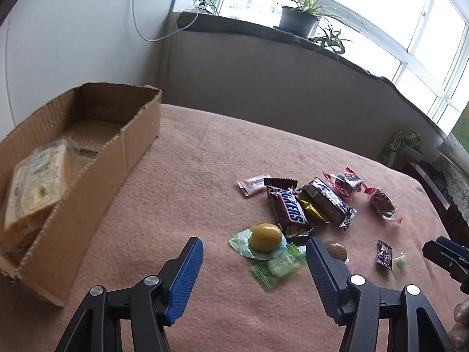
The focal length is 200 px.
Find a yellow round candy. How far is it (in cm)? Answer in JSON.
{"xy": [266, 236], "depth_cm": 17.0}
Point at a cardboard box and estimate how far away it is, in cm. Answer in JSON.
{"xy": [113, 121], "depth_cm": 23.9}
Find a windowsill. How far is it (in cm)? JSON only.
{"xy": [205, 22], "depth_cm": 50.3}
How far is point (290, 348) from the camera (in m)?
0.12
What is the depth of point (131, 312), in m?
0.05
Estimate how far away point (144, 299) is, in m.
0.06
